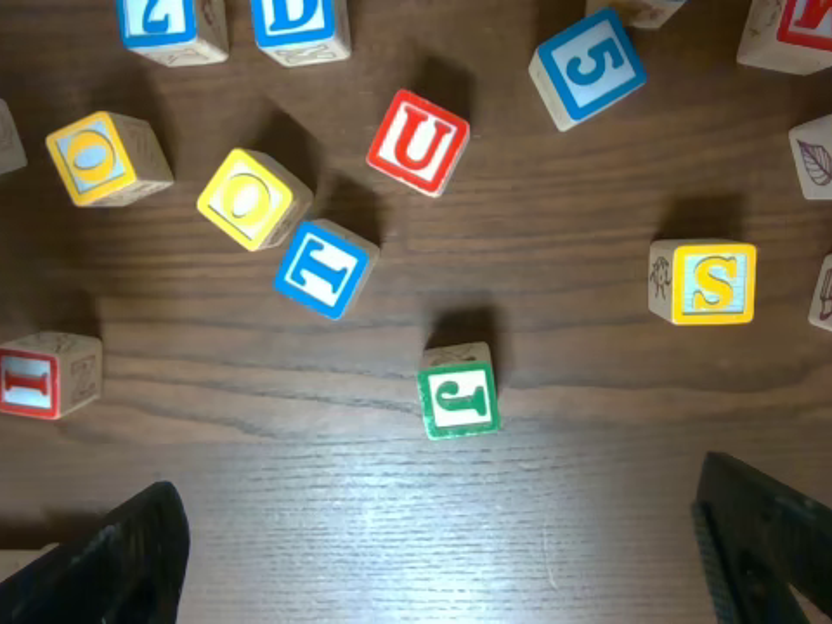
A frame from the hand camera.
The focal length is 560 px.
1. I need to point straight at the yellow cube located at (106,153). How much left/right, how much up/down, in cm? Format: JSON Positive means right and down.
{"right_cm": -12.5, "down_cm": -3.6}
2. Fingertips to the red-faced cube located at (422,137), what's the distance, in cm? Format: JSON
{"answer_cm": 15.0}
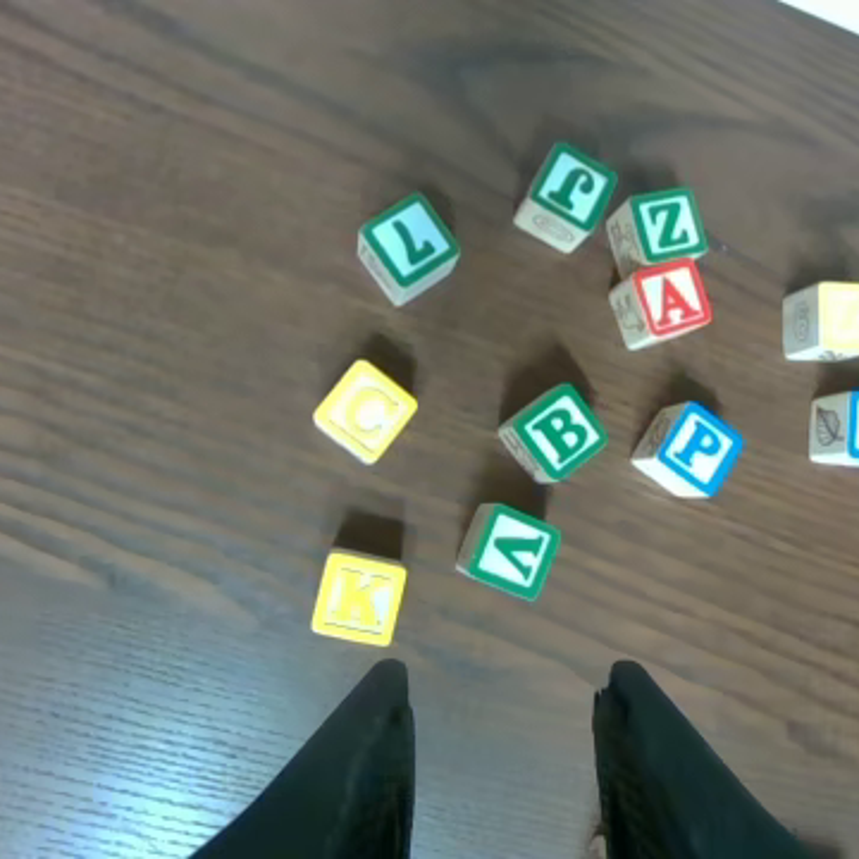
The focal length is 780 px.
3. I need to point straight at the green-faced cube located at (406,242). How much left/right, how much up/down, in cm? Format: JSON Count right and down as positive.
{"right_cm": -3.7, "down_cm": -0.4}
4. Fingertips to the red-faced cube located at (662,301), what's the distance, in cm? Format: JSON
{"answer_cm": 25.6}
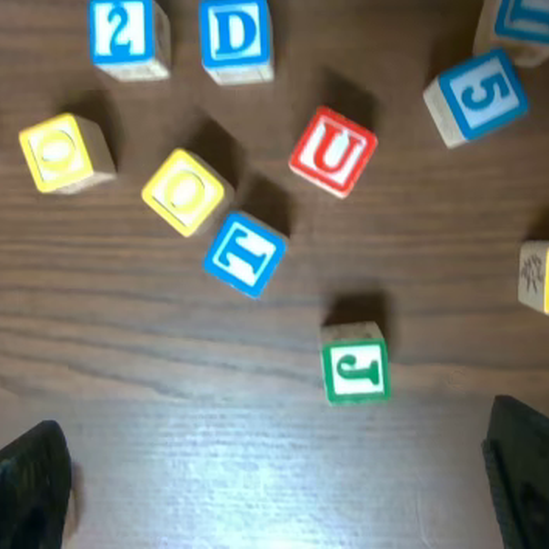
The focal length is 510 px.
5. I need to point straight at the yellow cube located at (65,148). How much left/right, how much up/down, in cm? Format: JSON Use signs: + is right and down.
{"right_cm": -9.3, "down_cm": -2.4}
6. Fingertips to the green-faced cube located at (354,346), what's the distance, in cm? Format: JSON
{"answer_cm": 14.4}
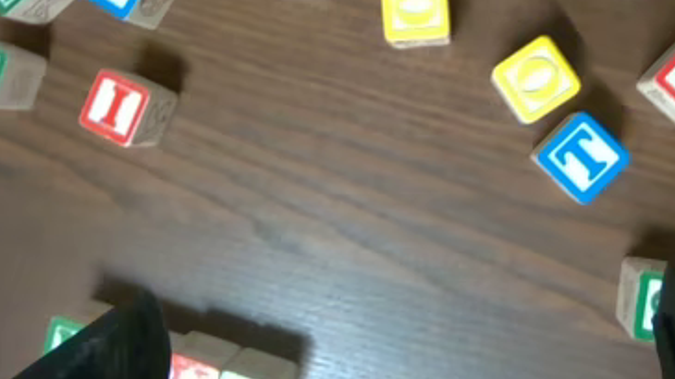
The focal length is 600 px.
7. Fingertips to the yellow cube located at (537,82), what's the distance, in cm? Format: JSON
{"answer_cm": 19.1}
